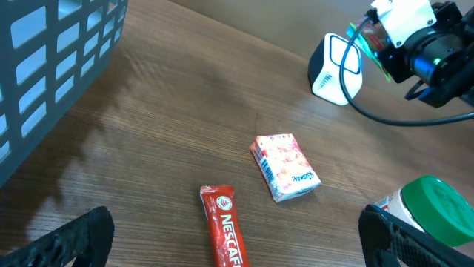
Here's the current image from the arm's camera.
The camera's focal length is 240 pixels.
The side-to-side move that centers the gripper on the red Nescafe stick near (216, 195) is 0.019 meters left.
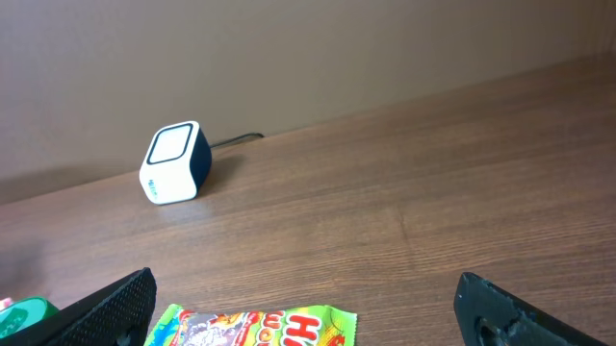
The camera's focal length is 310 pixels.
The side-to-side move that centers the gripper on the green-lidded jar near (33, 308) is 0.213 meters left.
